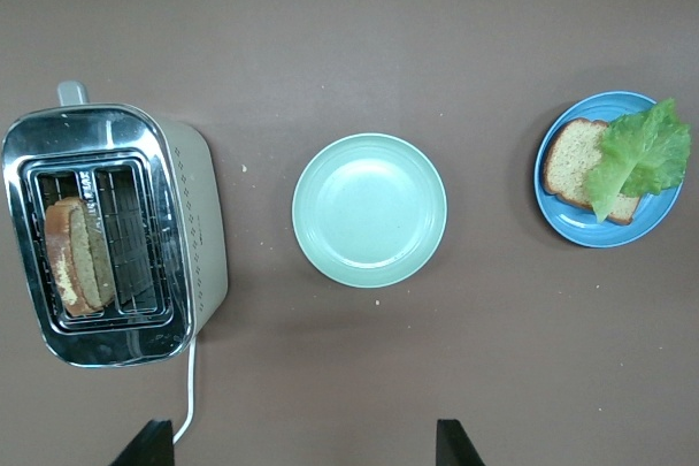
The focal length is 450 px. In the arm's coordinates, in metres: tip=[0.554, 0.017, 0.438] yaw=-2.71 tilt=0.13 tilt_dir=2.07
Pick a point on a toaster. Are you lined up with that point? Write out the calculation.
Toaster: pixel (138, 168)
Going straight down, the gripper lands at: (324, 234)
Error right in the image ≈ -0.163 m
Error up in the image ≈ 0.093 m
Image right, in the arm's axes = (cos(yaw), sin(yaw)) = (cos(-2.71), sin(-2.71)) = (-0.908, -0.418)
Image up, in the arm's axes = (-sin(yaw), cos(yaw)) = (0.418, -0.908)
Move = error right × image right + error up × image up = -0.163 × (-0.908, -0.418) + 0.093 × (0.418, -0.908) = (0.187, -0.016) m
Target = tip + move = (0.554, 0.017) + (0.187, -0.016) = (0.741, 0.001) m
Length of the move = √(0.187² + (-0.016)²) = 0.188 m
Lined up (within 0.02 m)? 0.188 ≥ 0.02, so no
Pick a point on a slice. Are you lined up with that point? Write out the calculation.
Slice: pixel (74, 238)
Going straight down, the gripper lands at: (324, 234)
Error right in the image ≈ -0.209 m
Error up in the image ≈ 0.036 m
Image right, in the arm's axes = (cos(yaw), sin(yaw)) = (cos(-2.71), sin(-2.71)) = (-0.908, -0.418)
Image up, in the arm's axes = (-sin(yaw), cos(yaw)) = (0.418, -0.908)
Move = error right × image right + error up × image up = -0.209 × (-0.908, -0.418) + 0.036 × (0.418, -0.908) = (0.205, 0.055) m
Target = tip + move = (0.554, 0.017) + (0.205, 0.055) = (0.759, 0.072) m
Length of the move = √(0.205² + 0.055²) = 0.212 m
Lined up (within 0.02 m)? 0.212 ≥ 0.02, so no
